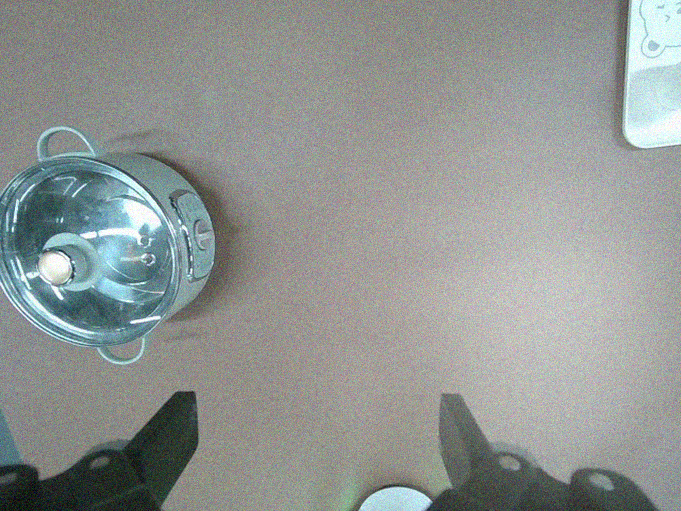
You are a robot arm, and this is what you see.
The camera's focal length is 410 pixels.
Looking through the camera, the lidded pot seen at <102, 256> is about 531 millimeters away.
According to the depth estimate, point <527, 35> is 549 millimeters from the camera.
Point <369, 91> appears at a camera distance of 573 millimeters.
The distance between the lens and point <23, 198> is 495 millimeters.
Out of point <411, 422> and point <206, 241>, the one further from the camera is point <411, 422>.
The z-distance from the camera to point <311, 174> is 603 millimeters.
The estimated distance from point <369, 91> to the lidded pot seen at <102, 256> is 420 millimeters.
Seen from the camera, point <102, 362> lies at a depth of 691 millimeters.
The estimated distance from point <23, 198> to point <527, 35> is 676 millimeters.
